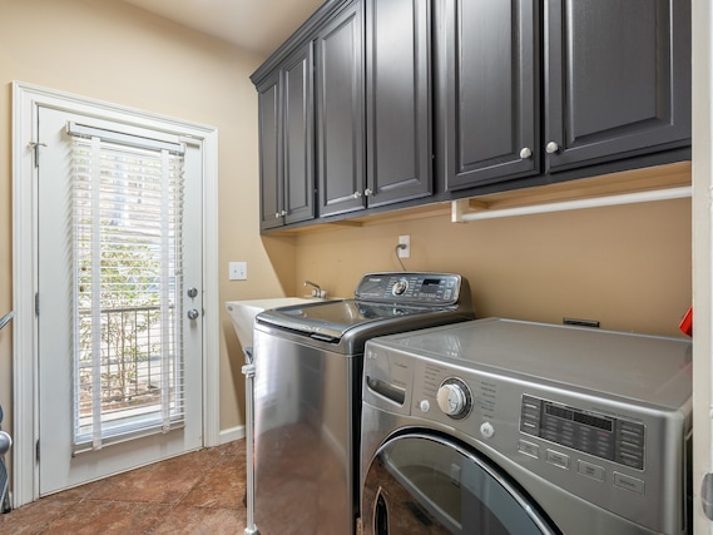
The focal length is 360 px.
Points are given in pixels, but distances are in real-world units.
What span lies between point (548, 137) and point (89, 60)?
244 cm

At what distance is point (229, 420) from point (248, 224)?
1.39m

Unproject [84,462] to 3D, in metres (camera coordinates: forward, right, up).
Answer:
(2.02, -1.52, -1.09)

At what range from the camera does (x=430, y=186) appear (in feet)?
4.57

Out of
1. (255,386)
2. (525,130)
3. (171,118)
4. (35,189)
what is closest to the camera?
(525,130)

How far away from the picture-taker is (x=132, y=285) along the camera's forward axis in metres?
2.13

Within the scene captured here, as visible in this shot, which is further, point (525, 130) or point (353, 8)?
point (353, 8)

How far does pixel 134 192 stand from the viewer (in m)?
2.14

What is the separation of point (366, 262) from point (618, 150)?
4.67 ft

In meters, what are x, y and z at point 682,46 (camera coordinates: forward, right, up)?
(0.80, 0.74, 0.50)

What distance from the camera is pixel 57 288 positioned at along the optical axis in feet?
6.35

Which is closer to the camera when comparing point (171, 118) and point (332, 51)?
point (332, 51)

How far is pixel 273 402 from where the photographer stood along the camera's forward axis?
143cm

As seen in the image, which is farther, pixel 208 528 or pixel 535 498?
pixel 208 528

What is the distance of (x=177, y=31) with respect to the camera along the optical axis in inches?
91.1

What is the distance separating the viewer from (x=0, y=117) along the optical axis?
5.94ft

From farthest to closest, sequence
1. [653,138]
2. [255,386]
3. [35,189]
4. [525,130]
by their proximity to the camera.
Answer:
[35,189] > [255,386] > [525,130] > [653,138]

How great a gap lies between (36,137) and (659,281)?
2818 mm

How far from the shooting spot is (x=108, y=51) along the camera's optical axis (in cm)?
210

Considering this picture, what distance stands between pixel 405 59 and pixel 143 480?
2.57 meters

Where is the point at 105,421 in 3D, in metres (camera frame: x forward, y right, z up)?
(2.05, -1.42, -0.87)

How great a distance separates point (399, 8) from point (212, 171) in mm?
1539

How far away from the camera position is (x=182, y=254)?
7.56ft
